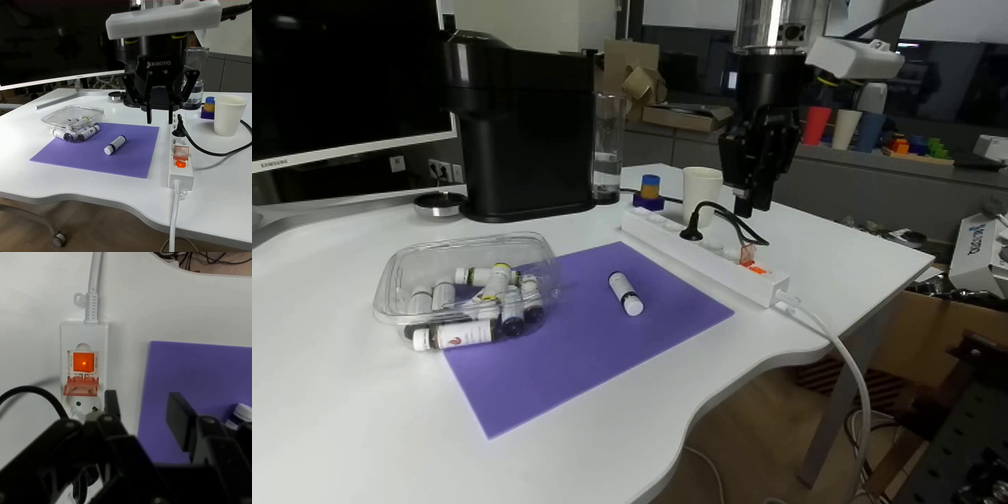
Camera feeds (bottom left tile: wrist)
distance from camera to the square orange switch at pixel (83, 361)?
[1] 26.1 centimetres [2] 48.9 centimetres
1
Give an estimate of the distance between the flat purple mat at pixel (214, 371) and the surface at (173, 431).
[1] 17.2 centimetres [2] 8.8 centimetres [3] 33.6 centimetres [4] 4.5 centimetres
1
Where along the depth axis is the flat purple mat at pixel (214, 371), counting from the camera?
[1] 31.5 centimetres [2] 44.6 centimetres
1
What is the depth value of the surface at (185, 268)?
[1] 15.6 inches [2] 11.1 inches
2
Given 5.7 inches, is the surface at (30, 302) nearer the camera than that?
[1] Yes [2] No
2
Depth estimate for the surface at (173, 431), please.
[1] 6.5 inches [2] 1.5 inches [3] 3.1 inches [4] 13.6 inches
1
